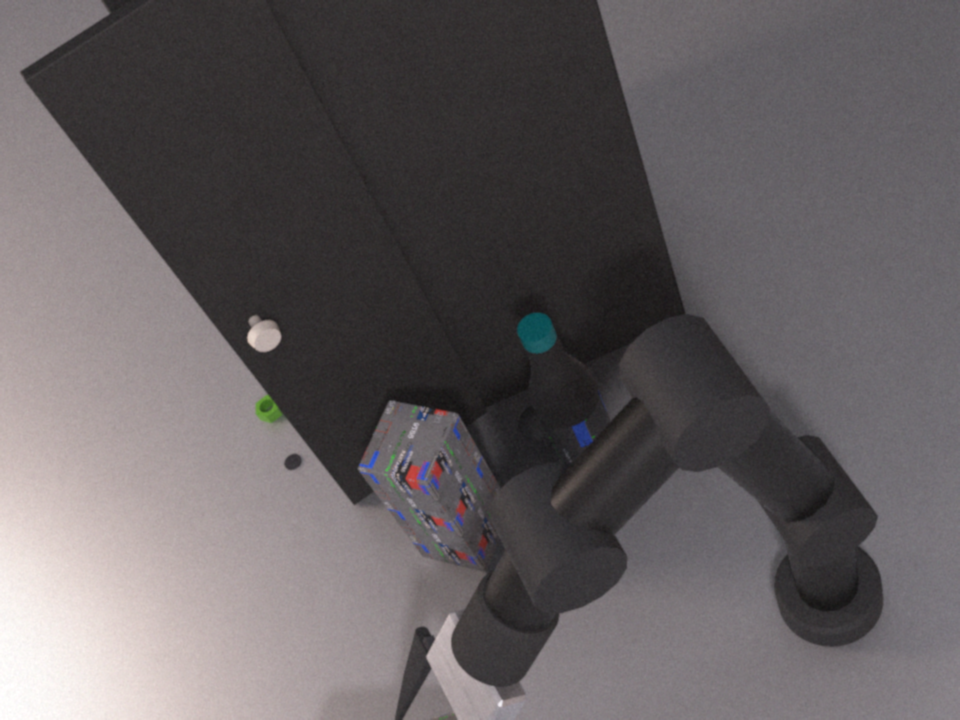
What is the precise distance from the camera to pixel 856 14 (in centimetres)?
153.1

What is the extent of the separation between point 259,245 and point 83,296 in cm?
65.7

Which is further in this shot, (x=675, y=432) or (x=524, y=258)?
(x=524, y=258)

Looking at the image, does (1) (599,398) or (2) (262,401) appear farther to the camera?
(2) (262,401)

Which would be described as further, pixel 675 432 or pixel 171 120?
pixel 171 120

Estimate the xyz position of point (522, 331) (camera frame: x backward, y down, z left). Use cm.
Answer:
(-111.9, -2.4, -3.6)

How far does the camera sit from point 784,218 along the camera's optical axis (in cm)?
139.8

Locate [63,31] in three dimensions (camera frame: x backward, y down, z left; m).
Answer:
(-1.980, -0.491, 0.623)

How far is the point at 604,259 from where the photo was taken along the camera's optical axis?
125.5 centimetres

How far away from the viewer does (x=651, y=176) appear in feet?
4.869

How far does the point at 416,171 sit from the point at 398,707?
441 mm

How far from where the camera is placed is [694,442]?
31.91 inches

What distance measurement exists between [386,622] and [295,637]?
0.094 m

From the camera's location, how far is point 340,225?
43.25 inches

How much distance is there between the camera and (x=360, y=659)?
4.109ft

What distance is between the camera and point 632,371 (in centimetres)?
83.9

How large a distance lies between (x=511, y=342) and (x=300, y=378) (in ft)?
0.745

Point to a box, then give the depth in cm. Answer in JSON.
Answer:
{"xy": [433, 483], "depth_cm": 113.6}
